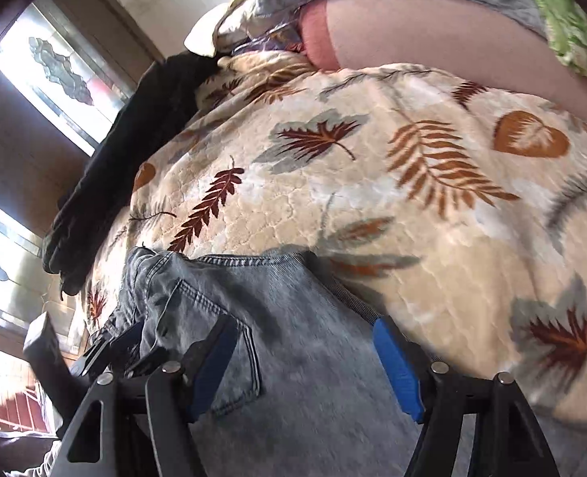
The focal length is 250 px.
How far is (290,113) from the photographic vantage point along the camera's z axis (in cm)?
37.7

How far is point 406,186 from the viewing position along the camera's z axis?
0.764 feet

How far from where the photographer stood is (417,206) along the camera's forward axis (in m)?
0.22

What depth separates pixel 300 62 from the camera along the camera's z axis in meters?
0.46

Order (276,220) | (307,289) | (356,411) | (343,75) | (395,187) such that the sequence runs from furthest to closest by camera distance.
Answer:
(343,75) → (276,220) → (395,187) → (307,289) → (356,411)

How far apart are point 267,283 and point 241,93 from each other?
0.41 meters

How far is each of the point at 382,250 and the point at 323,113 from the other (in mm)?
244

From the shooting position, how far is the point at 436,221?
0.20 metres

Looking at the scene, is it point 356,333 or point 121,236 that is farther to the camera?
point 121,236

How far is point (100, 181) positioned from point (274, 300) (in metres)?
0.50

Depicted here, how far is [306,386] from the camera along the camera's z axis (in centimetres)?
17.1

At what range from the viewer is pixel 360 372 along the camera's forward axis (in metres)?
0.16

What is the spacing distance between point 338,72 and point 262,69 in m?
0.18

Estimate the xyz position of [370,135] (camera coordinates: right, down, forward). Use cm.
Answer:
(9.7, -13.4, 28.5)

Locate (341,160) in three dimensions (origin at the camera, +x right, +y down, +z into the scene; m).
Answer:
(0.057, -0.094, 0.282)

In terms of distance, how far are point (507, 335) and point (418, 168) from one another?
19.0 cm

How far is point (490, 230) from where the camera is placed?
0.515ft

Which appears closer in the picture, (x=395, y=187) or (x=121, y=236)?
(x=395, y=187)

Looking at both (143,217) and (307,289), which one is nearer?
(307,289)

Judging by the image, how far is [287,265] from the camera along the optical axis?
0.22 metres

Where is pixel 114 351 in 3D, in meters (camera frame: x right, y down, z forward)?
(-0.221, 0.133, 0.217)

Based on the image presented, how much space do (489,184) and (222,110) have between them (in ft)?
1.54

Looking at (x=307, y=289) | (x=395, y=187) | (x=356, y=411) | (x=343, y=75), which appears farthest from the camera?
(x=343, y=75)
